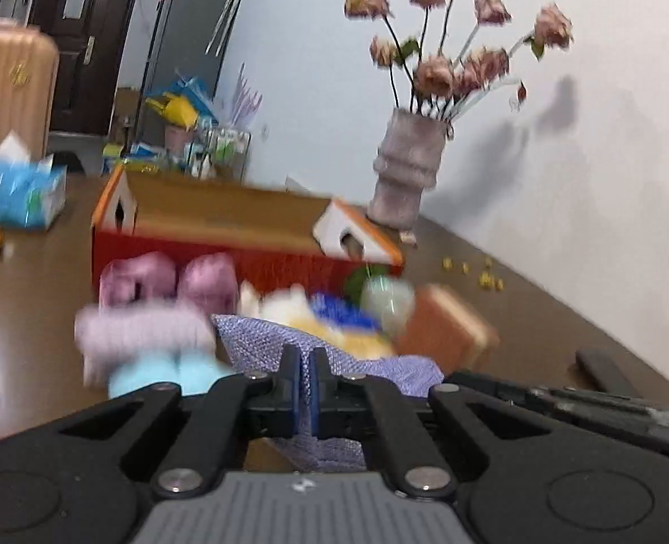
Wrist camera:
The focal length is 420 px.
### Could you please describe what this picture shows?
A black robotic gripper is at a brown table with a purple-grey cloth at its fingertips, in front of assorted soft items, an open red box and a vase of dried pink flowers.

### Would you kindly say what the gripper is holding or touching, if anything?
A purple-grey cloth

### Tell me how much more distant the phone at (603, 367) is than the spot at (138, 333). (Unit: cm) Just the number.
20.8

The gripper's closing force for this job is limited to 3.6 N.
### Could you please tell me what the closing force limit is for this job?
The closing force limit is 3.6 N.

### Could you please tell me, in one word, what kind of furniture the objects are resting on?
Table

